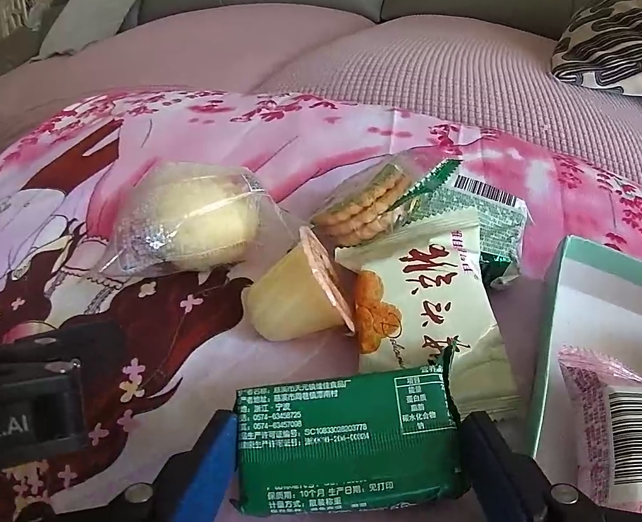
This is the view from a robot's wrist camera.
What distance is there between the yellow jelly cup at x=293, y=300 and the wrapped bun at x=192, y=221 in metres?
~0.055m

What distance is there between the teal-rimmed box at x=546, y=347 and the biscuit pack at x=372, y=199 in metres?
~0.093m

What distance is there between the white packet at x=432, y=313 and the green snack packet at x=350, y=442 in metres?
~0.059m

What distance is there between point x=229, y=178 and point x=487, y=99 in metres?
~0.280m

